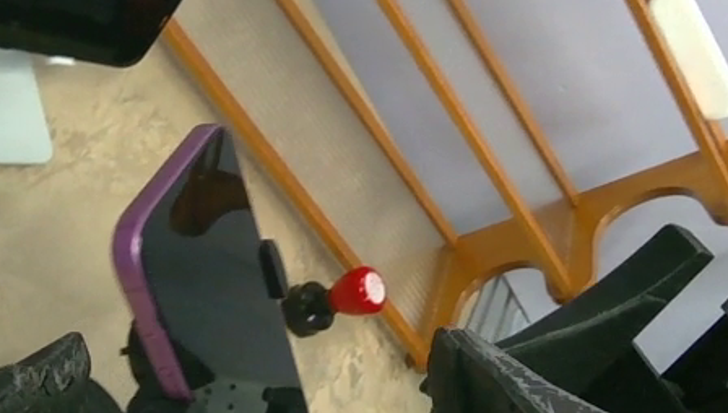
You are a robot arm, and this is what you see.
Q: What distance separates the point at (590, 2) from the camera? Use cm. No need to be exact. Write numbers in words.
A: Seventy-two centimetres
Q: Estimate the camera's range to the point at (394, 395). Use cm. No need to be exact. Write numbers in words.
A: Sixty-two centimetres
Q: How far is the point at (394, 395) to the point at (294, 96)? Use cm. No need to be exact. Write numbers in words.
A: Twenty-eight centimetres
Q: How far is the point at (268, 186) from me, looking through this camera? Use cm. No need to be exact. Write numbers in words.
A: Fifty-seven centimetres
